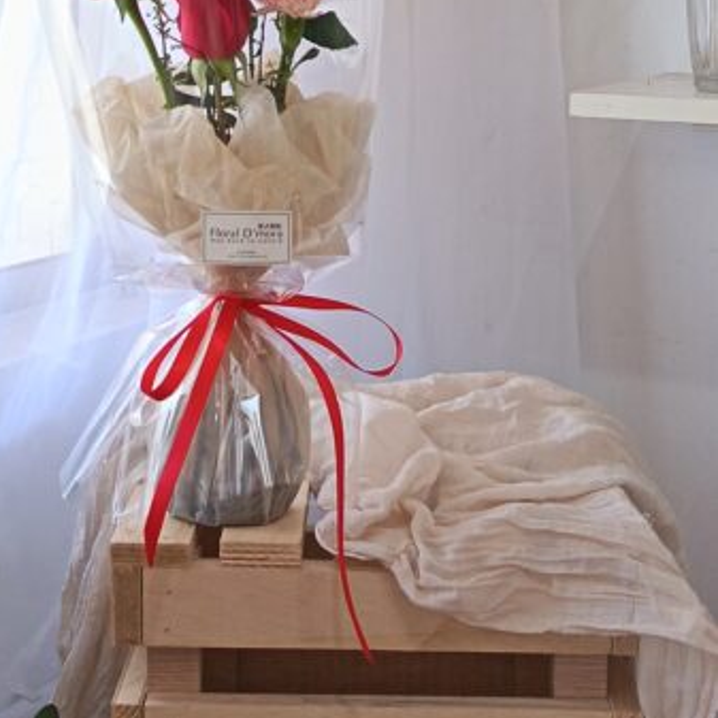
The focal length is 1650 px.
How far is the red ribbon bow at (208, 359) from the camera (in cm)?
93.0
